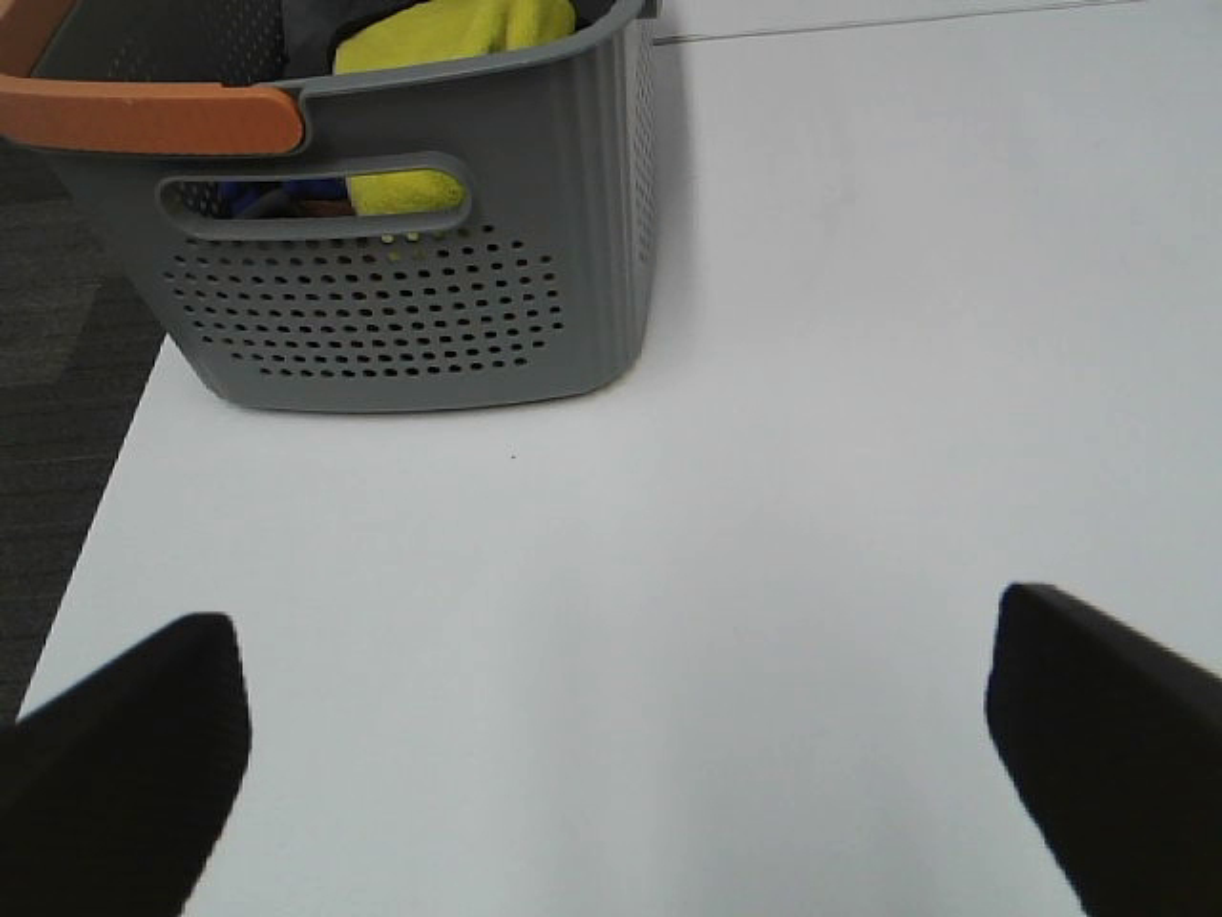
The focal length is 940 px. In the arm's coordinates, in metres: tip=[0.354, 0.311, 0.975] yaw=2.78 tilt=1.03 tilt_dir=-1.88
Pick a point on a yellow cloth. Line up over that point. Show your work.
Yellow cloth: at (449, 41)
Spot straight below the gripper: below the picture
Error right in the picture ≈ -0.087 m
Error up in the picture ≈ 0.392 m
Picture right, in the arm's axes = (cos(yaw), sin(yaw)) = (cos(2.78), sin(2.78)) = (-0.935, 0.354)
Picture up, in the arm's axes = (-sin(yaw), cos(yaw)) = (-0.354, -0.935)
Move = error right · picture right + error up · picture up = -0.087 · (-0.935, 0.354) + 0.392 · (-0.354, -0.935) = (-0.057, -0.397) m
Target = tip + move = (0.354, 0.311) + (-0.057, -0.397) = (0.297, -0.086) m
Length of the move = √((-0.057)² + (-0.397)²) = 0.401 m
Already lined up (within 0.02 m)? 0.401 ≥ 0.02, so no
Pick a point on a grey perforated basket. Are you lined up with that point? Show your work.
Grey perforated basket: at (411, 287)
Spot straight below the gripper: below the picture
Error right in the picture ≈ -0.090 m
Error up in the picture ≈ 0.236 m
Picture right, in the arm's axes = (cos(yaw), sin(yaw)) = (cos(2.78), sin(2.78)) = (-0.935, 0.354)
Picture up, in the arm's axes = (-sin(yaw), cos(yaw)) = (-0.354, -0.935)
Move = error right · picture right + error up · picture up = -0.090 · (-0.935, 0.354) + 0.236 · (-0.354, -0.935) = (0.001, -0.253) m
Target = tip + move = (0.354, 0.311) + (0.001, -0.253) = (0.355, 0.058) m
Length of the move = √(0.001² + (-0.253)²) = 0.253 m
Lined up (within 0.02 m)? 0.253 ≥ 0.02, so no
